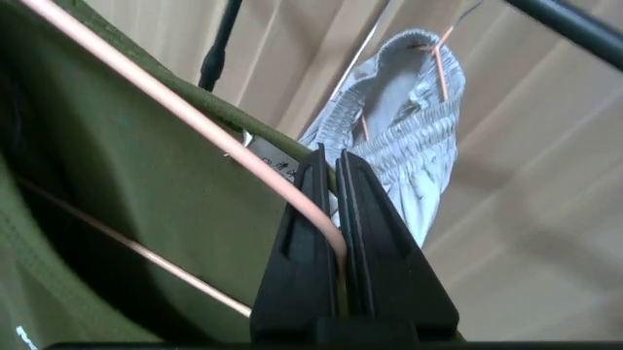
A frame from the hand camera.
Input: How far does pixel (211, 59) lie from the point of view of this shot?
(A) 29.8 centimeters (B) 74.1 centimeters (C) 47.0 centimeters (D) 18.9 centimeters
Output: (C)
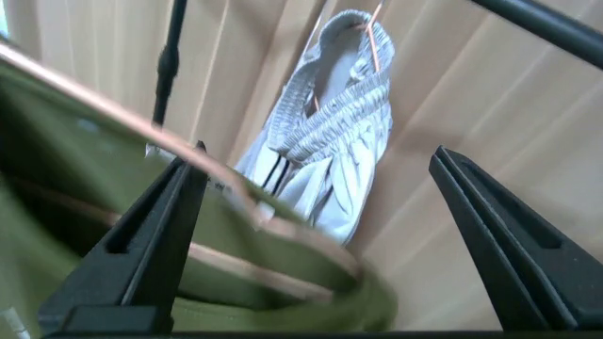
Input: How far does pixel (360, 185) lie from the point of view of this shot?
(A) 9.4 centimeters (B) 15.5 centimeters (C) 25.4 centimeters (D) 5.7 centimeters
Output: (C)
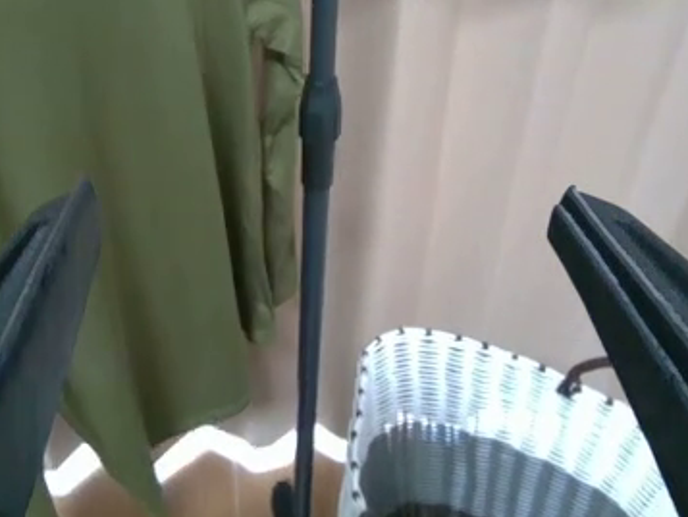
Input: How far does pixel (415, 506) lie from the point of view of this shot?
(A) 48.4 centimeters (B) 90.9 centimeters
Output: (B)
